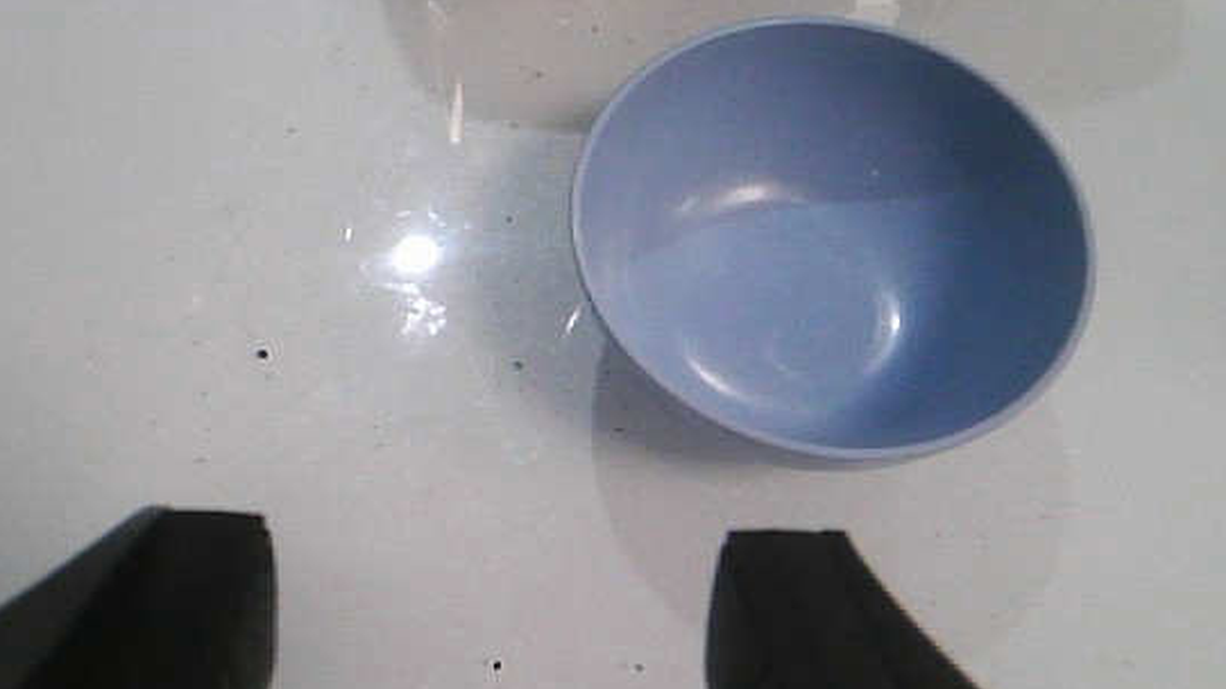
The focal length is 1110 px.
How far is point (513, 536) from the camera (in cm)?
31.5
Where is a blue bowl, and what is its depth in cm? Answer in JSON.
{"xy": [830, 234], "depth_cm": 35.0}
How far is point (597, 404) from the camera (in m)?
0.333
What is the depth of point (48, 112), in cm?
38.3
